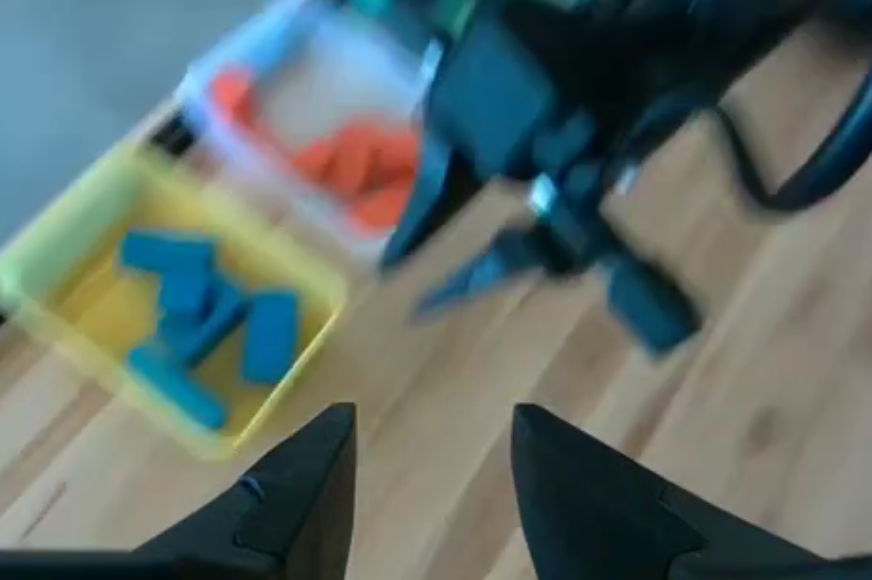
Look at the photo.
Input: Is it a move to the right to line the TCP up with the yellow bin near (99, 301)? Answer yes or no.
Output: No
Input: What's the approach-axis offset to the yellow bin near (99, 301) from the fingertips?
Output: 30.3 centimeters
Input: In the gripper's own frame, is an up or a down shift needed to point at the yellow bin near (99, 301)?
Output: Down
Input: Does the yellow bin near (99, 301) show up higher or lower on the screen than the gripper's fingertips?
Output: Higher
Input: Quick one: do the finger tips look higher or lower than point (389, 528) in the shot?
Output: Higher
